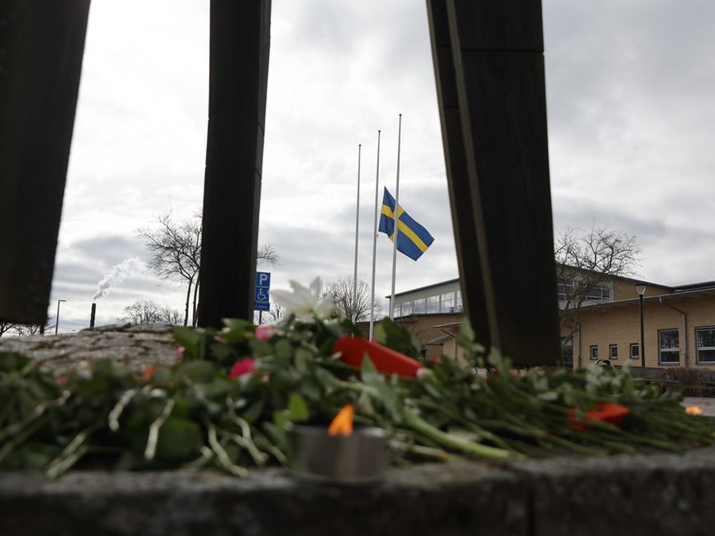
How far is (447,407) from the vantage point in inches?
70.4

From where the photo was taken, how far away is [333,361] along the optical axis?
85.1 inches

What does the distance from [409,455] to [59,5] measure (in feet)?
5.97

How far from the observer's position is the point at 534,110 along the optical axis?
10.5 feet

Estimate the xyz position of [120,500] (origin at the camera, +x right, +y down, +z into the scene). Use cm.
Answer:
(-37, 37, 101)

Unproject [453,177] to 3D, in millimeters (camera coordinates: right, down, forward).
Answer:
(662, -623, 4448)

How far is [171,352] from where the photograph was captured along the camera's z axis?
2950 millimetres

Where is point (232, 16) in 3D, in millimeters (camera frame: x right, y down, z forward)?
(-1039, -2094, 5363)

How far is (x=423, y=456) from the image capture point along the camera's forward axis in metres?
1.51

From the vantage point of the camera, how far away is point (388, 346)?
2508 millimetres

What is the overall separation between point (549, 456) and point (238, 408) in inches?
30.8

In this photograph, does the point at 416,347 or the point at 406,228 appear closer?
the point at 416,347

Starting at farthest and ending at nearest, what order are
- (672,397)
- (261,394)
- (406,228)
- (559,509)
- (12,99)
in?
1. (406,228)
2. (672,397)
3. (12,99)
4. (261,394)
5. (559,509)

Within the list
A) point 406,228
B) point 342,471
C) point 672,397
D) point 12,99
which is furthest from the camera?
point 406,228

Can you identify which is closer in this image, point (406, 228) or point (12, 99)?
point (12, 99)

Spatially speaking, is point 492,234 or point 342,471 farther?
point 492,234

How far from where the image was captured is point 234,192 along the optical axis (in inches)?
198

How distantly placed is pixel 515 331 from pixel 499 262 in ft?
1.10

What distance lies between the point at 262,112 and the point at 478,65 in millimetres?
2810

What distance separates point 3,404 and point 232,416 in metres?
0.51

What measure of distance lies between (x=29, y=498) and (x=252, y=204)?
4.17m

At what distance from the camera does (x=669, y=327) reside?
95.0 feet

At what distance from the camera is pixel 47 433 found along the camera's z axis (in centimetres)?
135
